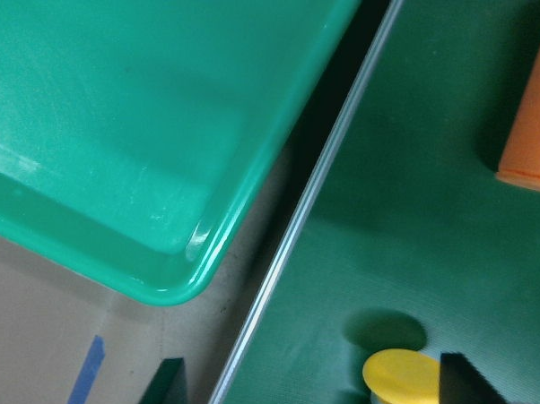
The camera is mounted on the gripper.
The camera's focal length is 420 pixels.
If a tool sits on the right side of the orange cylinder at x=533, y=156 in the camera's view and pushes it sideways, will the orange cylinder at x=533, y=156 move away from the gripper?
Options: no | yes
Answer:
no
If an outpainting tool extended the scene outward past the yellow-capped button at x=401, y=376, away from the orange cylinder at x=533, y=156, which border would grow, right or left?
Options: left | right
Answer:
left
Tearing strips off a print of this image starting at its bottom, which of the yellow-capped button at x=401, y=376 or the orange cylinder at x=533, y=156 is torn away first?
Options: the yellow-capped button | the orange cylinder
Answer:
the yellow-capped button
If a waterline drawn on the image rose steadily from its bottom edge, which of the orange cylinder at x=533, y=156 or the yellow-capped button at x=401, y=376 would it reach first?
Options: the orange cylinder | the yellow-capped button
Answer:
the yellow-capped button
